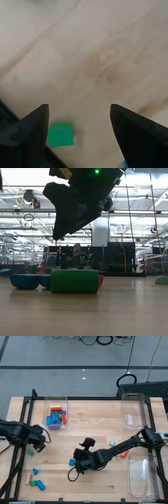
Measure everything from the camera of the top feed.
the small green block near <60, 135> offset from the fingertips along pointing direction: 8.9 cm
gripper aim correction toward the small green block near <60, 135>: left: 1.6 cm, then down: 9.1 cm
